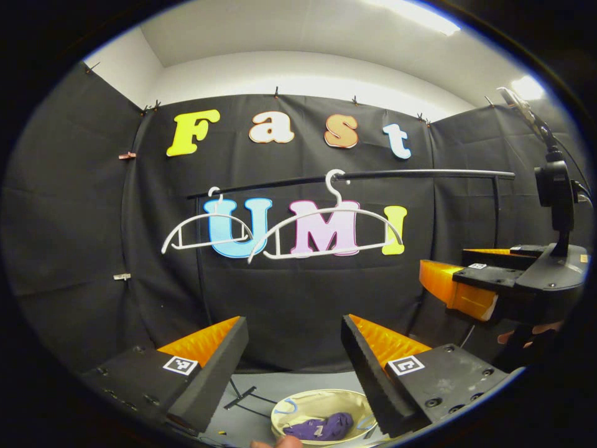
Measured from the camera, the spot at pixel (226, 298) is 870 millimetres away.
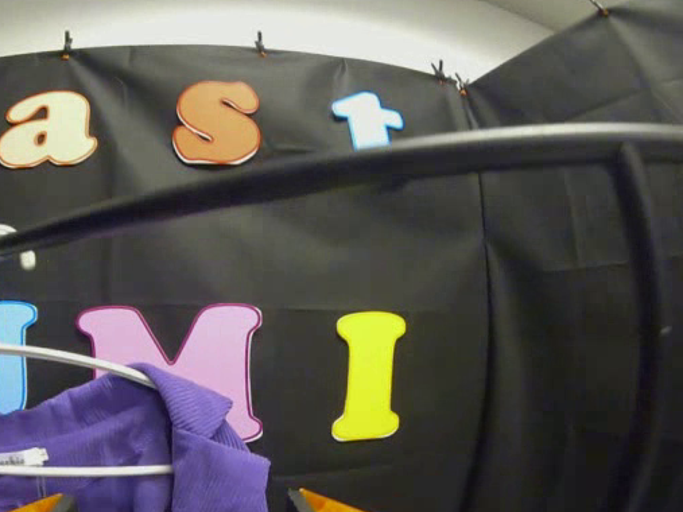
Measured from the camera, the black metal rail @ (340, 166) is 179 millimetres away.
